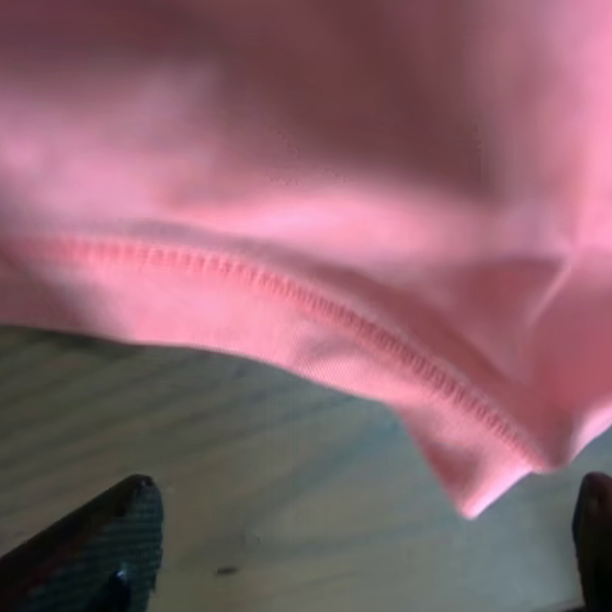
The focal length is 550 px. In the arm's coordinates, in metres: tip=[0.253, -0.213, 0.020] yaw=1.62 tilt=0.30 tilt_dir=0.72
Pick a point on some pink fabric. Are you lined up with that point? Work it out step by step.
Pink fabric: pixel (492, 206)
Spot straight below the gripper: (327, 377)
Offset right in the picture ≈ 0.031 m
Offset up in the picture ≈ 0.038 m
Picture right, in the arm's axes = (cos(yaw), sin(yaw)) = (cos(1.62), sin(1.62)) = (-0.049, 0.999)
Picture up, in the arm's axes = (-sin(yaw), cos(yaw)) = (-0.999, -0.049)
Move = offset right × picture right + offset up × picture up = 0.031 × (-0.049, 0.999) + 0.038 × (-0.999, -0.049) = (-0.039, 0.029) m
Target = tip + move = (0.253, -0.213) + (-0.039, 0.029) = (0.214, -0.184) m
Length of the move = √((-0.039)² + 0.029²) = 0.049 m
Lined up (within 0.02 m)? 0.049 ≥ 0.02, so no
